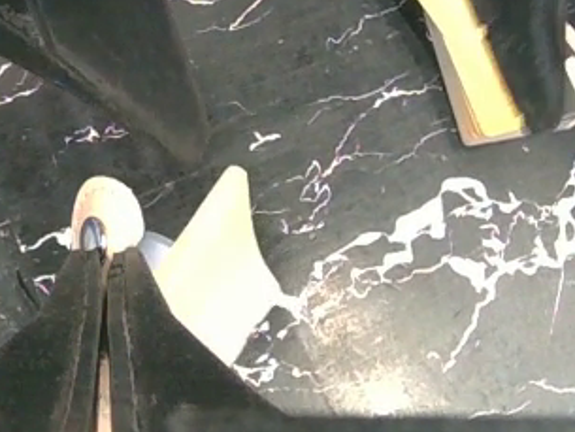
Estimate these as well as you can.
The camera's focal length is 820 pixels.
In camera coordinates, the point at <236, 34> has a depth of 42.6 centimeters.
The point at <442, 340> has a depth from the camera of 39.8 centimeters.
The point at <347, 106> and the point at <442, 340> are 12.0 centimeters apart.
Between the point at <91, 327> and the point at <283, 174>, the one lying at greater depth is the point at <283, 174>.
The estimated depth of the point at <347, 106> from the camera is 42.1 centimeters.
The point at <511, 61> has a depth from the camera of 15.1 centimeters.
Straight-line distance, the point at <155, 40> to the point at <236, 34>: 23.4 centimeters.
